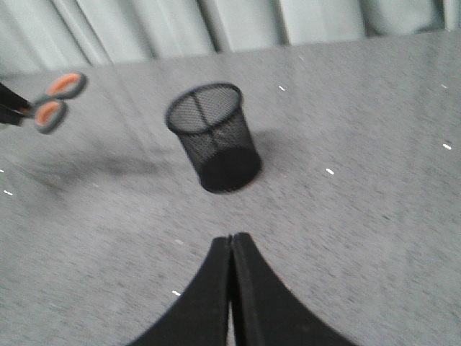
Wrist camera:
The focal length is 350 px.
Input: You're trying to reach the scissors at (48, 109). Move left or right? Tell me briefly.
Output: Looks like left.
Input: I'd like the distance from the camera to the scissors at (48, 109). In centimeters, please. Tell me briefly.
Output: Close to 38.3 centimeters.
